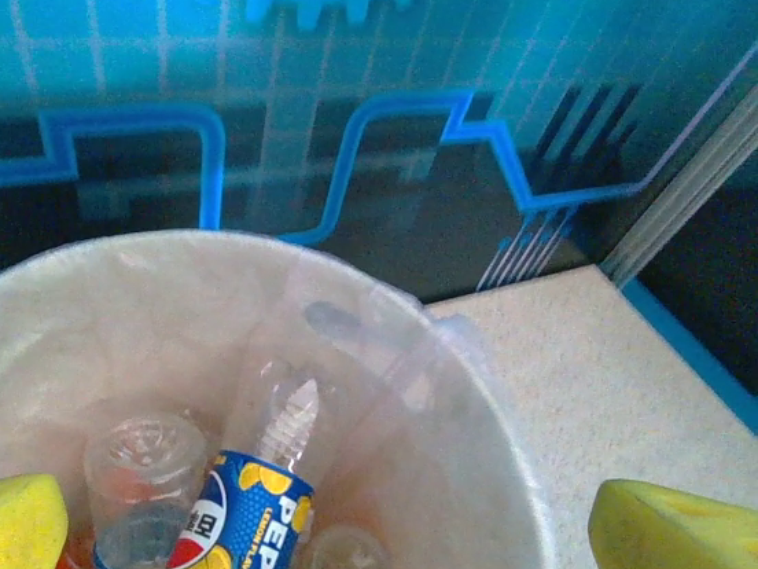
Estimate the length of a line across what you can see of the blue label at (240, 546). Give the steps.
True size ≈ 5.2 cm
Endpoints: (189, 524), (287, 567)
Size in the image = √((287 - 189)² + (567 - 524)²) = 107 px
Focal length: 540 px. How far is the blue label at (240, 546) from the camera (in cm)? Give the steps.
Depth = focal length × true size / size in the image = 540 × 5.2 / 107 = 26.2 cm
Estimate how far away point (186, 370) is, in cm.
33.5
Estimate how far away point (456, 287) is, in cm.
70.5
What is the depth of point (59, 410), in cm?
30.0
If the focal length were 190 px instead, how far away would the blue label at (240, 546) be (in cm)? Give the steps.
Depth = focal length × true size / size in the image = 190 × 5.2 / 107 = 9.2 cm
